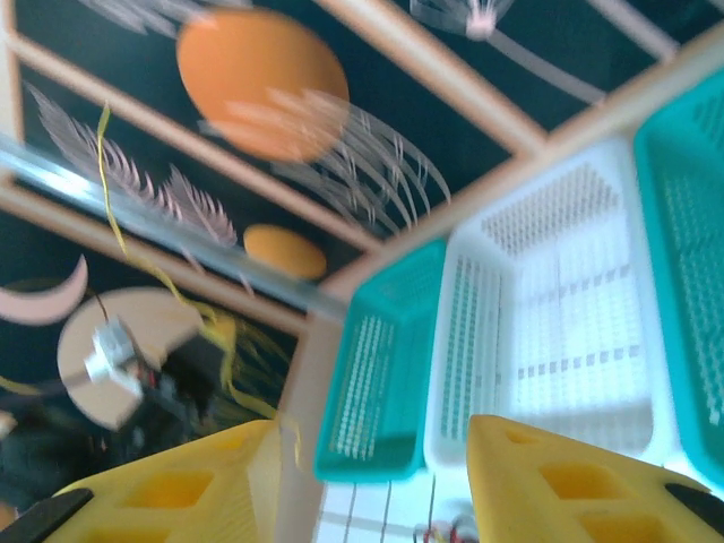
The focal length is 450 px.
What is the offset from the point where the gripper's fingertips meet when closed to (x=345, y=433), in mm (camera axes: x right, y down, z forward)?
(-28, 224, 640)

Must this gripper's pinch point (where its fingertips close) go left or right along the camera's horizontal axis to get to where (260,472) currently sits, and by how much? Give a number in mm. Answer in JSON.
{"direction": "left", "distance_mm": 20}

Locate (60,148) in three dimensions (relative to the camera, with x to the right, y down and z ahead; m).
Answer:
(-0.525, -0.222, 0.771)

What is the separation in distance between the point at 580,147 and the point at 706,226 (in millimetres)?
163

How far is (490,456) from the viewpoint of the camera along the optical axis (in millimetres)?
76

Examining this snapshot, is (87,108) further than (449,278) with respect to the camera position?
Yes

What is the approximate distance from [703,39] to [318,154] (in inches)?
17.99

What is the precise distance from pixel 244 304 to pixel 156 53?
52.0cm

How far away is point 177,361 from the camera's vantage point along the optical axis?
417 millimetres

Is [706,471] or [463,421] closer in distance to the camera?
[706,471]

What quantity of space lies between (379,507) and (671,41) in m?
0.695

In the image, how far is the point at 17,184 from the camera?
2.579ft

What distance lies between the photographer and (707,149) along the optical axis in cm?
43.5

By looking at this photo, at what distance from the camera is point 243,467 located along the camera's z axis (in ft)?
0.231

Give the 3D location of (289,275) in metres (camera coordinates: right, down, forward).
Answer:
(-0.162, -0.002, 0.996)

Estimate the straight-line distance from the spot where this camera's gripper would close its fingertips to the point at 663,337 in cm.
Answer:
33.1

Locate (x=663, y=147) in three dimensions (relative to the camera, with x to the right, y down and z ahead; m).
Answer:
(0.297, -0.127, 0.435)

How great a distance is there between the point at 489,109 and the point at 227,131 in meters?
0.372

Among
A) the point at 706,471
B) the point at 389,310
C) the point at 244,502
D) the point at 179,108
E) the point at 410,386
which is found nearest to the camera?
the point at 244,502

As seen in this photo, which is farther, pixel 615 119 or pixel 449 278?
pixel 449 278

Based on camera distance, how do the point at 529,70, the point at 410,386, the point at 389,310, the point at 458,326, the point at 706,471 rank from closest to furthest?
the point at 706,471 < the point at 529,70 < the point at 458,326 < the point at 410,386 < the point at 389,310

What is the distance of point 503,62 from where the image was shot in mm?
481

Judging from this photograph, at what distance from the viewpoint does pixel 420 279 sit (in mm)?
767

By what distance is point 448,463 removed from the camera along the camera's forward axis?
0.474m

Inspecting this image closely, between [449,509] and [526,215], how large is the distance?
39.5 cm

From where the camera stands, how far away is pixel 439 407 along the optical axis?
52.4 centimetres

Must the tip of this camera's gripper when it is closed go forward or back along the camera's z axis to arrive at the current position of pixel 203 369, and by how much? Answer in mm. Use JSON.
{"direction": "forward", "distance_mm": 327}
